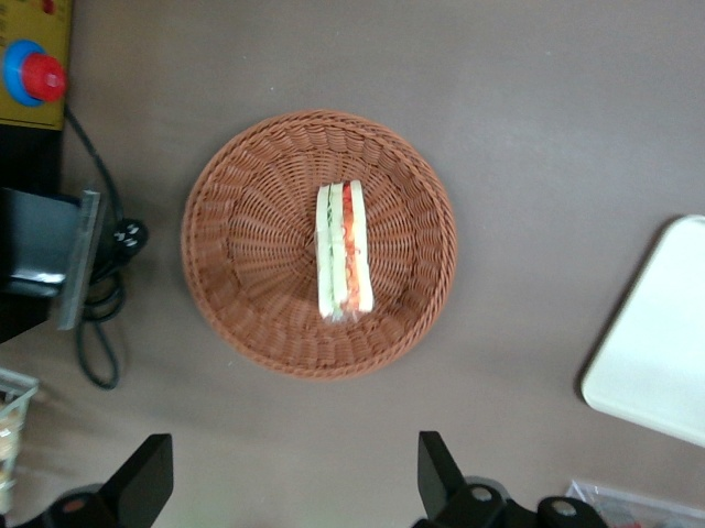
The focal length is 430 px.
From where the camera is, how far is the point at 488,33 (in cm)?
45.1

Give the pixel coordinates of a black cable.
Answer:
(99, 329)

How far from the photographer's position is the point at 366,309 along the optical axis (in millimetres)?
395

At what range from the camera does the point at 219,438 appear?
1.877ft

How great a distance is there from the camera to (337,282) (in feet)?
1.306

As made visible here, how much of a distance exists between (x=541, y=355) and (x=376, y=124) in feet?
1.164

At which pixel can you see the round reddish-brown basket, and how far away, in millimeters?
(242,275), 502 millimeters

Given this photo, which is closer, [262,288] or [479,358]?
[262,288]

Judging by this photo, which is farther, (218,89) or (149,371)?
(149,371)

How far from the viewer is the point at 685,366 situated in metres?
0.542

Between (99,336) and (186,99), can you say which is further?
(99,336)

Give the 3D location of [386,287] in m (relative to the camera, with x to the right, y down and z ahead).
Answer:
(0.036, 0.021, 0.504)

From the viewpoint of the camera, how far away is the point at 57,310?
0.527 meters

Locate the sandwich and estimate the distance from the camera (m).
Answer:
(344, 252), 0.411 m

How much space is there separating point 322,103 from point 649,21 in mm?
355

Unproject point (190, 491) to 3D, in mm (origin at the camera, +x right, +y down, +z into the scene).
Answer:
(-231, 310, 592)

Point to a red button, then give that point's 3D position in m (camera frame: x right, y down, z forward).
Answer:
[33,72], at (-0.290, -0.178, 0.383)

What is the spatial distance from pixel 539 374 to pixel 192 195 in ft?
1.541

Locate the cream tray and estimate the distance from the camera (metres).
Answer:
(661, 353), 0.537 metres

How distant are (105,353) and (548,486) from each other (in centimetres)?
61.9

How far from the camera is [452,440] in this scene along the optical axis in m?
0.572

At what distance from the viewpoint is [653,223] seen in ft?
1.642
